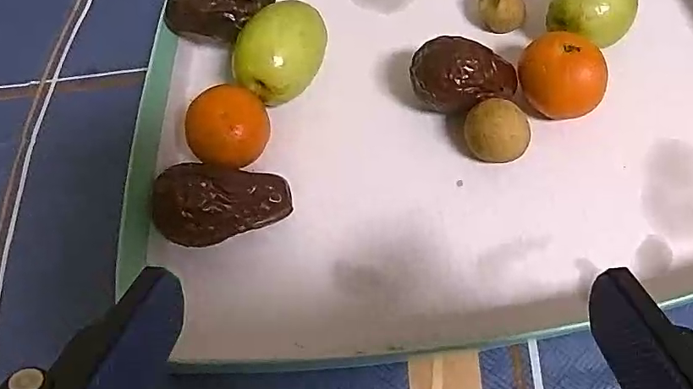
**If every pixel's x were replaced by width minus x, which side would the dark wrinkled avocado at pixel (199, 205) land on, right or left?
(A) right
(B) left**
(A) right

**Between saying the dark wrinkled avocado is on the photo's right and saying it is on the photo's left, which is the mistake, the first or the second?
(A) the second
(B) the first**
(B) the first

